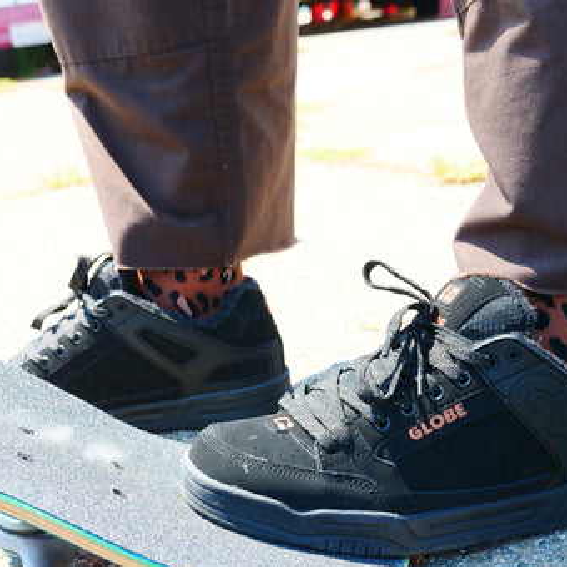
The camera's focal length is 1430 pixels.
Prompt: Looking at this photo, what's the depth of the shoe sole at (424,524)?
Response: 89.2 centimeters

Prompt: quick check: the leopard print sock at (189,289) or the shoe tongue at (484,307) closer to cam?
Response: the shoe tongue

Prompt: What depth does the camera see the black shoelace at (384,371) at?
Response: 89.8 centimeters

